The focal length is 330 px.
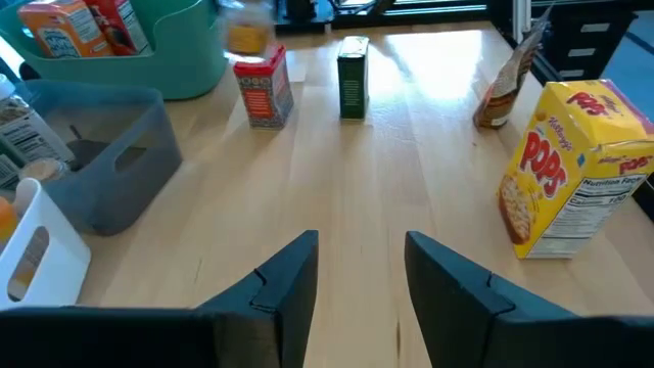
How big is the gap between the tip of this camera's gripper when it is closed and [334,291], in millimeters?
165

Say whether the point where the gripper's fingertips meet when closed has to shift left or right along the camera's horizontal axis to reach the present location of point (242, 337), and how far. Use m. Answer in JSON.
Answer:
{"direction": "left", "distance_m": 0.021}

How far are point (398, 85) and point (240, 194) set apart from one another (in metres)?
0.275

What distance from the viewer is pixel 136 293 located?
27.2 cm

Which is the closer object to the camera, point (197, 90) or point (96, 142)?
point (96, 142)

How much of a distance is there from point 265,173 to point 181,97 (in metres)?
0.215

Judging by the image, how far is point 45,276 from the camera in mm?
237

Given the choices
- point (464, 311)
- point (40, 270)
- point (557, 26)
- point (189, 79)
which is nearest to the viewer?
point (464, 311)

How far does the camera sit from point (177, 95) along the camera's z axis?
469mm

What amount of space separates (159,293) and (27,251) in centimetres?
9.3

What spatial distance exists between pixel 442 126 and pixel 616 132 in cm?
21.9

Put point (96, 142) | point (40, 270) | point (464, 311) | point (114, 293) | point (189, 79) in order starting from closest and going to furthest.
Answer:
1. point (464, 311)
2. point (40, 270)
3. point (114, 293)
4. point (96, 142)
5. point (189, 79)

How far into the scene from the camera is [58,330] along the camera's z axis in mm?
35

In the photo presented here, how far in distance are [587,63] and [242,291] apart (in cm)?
81.7

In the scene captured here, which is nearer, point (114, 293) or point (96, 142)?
point (114, 293)

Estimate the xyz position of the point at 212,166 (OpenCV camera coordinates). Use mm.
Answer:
(-134, -24, 376)

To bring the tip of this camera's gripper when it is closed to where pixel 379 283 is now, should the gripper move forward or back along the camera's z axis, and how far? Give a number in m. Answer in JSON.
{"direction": "forward", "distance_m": 0.154}

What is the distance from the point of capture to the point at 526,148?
0.257m

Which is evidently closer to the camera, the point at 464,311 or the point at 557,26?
the point at 464,311

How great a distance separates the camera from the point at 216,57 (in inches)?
18.93

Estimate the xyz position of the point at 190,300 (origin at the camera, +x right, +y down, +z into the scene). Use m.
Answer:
(-0.112, 0.091, 0.265)

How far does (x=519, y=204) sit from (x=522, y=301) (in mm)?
237

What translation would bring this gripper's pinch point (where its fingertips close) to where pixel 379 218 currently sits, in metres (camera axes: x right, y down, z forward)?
(0.036, 0.010, 0.200)

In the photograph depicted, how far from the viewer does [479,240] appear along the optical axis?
0.284 metres

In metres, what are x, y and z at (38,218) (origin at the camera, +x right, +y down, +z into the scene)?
(-0.213, 0.023, 0.239)

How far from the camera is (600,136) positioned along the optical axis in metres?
0.185

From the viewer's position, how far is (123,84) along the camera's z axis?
17.48 inches
